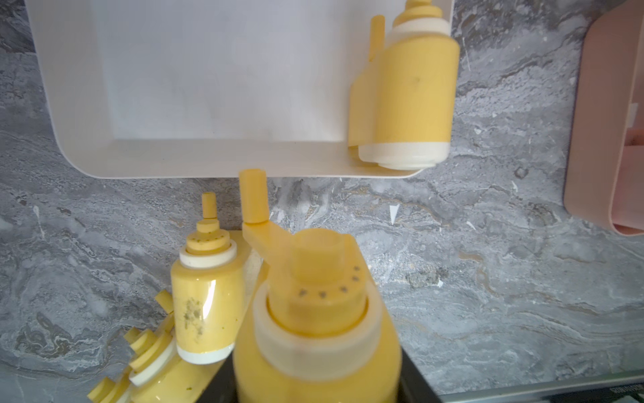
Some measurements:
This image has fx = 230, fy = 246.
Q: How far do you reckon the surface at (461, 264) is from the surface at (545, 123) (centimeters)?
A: Roughly 14.8 cm
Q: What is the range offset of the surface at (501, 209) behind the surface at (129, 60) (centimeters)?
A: Roughly 5.2 cm
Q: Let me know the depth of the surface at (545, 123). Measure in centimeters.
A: Roughly 21.3 cm
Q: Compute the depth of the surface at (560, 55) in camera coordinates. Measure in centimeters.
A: Roughly 20.1 cm
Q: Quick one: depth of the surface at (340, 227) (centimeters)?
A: Roughly 22.1 cm
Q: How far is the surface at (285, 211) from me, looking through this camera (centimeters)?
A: Roughly 21.4 cm
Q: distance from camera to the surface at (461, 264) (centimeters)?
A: Roughly 24.0 cm
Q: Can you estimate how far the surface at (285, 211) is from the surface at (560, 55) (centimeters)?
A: Roughly 28.0 cm
